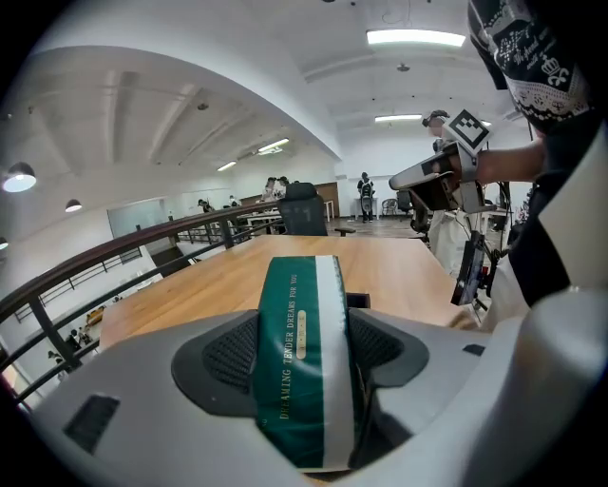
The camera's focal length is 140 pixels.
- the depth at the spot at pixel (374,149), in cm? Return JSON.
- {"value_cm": 419.4}
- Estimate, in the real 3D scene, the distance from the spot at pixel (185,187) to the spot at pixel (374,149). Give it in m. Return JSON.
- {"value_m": 7.606}
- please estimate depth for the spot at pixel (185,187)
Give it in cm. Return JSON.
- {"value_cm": 491.9}
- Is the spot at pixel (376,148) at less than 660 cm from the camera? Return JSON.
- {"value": true}
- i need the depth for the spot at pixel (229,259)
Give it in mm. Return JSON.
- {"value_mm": 650}
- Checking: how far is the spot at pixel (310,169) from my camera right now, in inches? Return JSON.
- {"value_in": 207.8}
